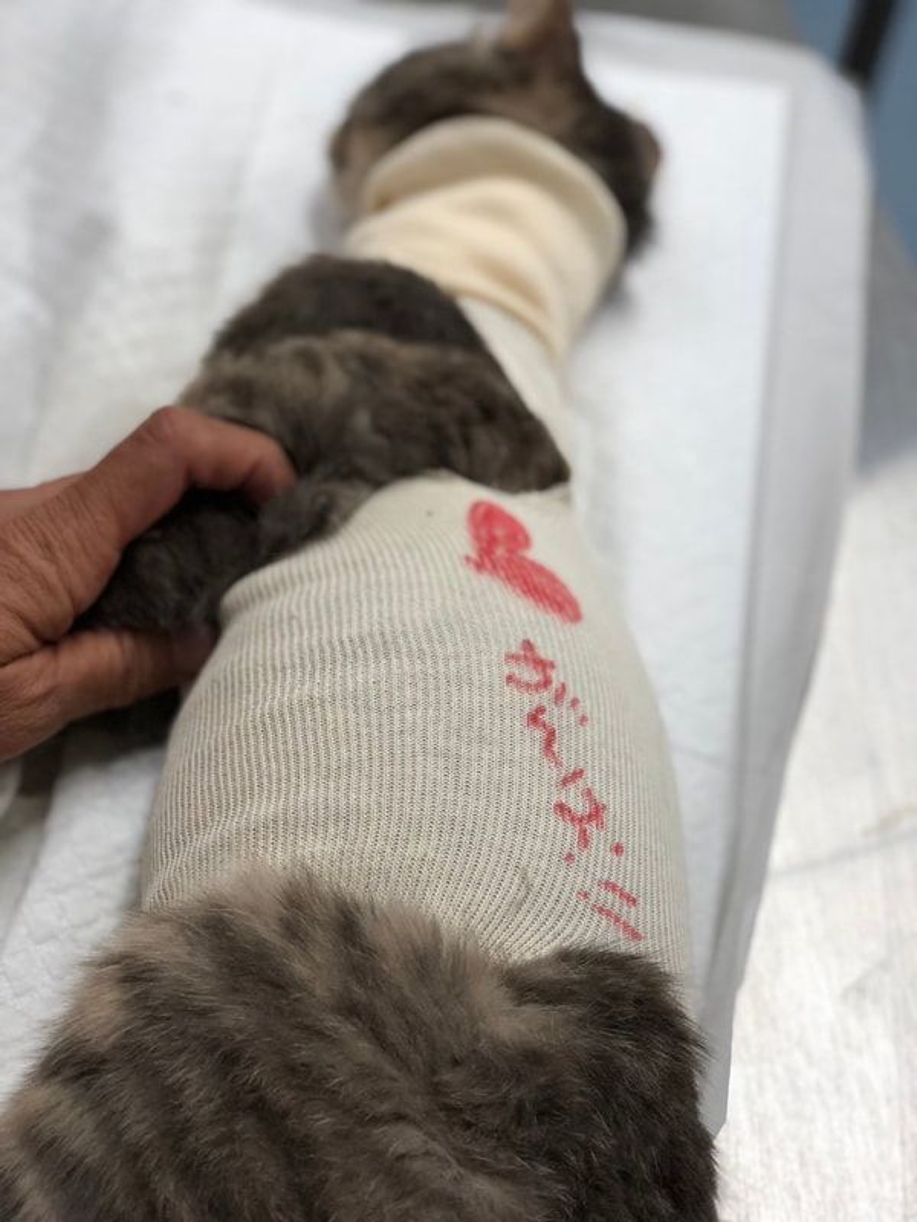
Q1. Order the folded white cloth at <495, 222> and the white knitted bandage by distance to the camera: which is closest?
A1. The white knitted bandage

